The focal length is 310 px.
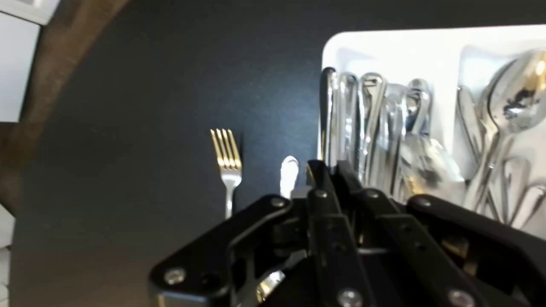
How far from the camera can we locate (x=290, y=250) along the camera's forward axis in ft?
0.408

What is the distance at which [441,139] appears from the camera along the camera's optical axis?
257 mm

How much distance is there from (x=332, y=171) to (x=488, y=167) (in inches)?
6.96

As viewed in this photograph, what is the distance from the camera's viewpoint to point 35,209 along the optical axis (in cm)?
43.6

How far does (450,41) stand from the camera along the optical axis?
23.5cm

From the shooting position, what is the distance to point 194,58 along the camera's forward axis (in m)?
0.348

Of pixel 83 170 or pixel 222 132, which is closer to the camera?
pixel 222 132

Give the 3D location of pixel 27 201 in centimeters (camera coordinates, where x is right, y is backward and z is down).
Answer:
(-34.6, -43.9, 6.7)

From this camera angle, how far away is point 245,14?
327 mm

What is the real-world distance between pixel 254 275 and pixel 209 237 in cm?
2.3

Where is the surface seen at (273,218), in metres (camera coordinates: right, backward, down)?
(-0.001, -0.111, 0.023)

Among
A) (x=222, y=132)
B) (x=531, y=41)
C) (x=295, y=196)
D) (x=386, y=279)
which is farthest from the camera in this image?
(x=222, y=132)

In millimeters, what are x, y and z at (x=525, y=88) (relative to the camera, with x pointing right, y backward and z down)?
(183, -228, -48)

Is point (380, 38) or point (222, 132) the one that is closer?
point (380, 38)

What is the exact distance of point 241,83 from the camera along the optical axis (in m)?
0.333

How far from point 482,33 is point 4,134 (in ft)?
6.391

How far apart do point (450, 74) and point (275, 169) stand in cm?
17.8

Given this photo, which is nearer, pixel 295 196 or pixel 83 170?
pixel 295 196

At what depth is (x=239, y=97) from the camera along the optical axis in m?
0.335

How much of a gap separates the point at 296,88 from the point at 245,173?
105mm

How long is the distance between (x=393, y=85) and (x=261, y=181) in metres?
0.159

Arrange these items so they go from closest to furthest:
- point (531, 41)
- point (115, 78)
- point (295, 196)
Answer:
point (295, 196) < point (531, 41) < point (115, 78)

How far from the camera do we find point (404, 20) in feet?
0.932
